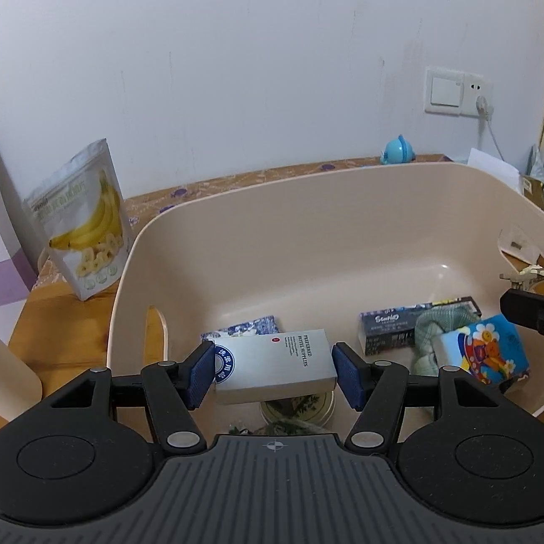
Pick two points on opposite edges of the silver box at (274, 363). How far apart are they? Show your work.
Actual size ≈ 3.1 cm
Edges: (272, 334), (277, 399)
Size in the image = √((277 - 272)² + (399 - 334)²) = 65 px
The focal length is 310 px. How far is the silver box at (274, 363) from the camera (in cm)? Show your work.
Depth = focal length × actual size / size in the image = 310 × 3.1 / 65 = 14.8 cm
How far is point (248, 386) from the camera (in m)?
0.13
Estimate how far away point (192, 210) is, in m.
0.22
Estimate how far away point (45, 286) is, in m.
0.35
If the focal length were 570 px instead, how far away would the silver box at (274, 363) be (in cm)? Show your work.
Depth = focal length × actual size / size in the image = 570 × 3.1 / 65 = 27.2 cm
